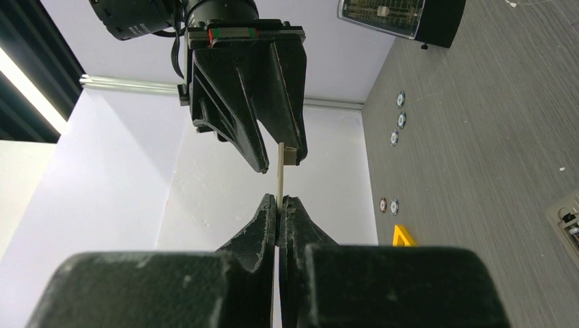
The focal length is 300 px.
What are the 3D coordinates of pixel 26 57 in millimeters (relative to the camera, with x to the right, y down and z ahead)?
(-1737, -708, 1925)

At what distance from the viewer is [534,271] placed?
0.327 metres

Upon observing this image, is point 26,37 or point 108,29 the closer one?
point 108,29

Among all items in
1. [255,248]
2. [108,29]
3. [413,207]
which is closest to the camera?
[255,248]

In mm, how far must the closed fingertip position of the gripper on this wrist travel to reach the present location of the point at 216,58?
93

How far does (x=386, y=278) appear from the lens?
1.29 inches

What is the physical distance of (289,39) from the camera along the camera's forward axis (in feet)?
0.632

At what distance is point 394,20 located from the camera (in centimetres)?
51.1

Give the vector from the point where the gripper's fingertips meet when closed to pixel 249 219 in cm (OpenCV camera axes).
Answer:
(-10.7, 13.3, 66.1)

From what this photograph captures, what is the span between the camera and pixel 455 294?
1.24 inches

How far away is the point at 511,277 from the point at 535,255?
0.150 feet

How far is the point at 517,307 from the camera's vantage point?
345 mm

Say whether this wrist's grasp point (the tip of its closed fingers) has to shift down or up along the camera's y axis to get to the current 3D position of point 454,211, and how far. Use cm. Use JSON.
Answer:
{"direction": "down", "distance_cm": 5.8}

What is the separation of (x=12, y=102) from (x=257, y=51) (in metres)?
2.451

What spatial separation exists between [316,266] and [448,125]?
0.552 meters

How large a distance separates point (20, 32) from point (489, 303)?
2.687 metres

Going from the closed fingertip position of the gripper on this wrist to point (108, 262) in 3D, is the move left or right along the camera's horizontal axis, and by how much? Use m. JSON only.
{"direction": "left", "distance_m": 0.017}

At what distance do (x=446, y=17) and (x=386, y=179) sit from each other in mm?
387

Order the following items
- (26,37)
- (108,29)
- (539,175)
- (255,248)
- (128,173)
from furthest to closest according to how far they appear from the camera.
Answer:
(26,37) → (128,173) → (539,175) → (108,29) → (255,248)

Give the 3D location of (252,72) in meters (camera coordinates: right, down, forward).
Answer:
(-0.027, -0.066, 0.212)

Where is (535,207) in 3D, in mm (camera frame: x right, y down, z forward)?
(279, 49, 331)

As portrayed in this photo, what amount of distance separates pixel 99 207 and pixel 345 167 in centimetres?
70.8

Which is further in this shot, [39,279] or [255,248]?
[39,279]

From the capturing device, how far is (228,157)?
89.7cm

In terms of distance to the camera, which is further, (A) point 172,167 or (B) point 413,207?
(A) point 172,167

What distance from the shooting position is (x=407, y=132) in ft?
2.144

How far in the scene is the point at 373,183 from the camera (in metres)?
0.838
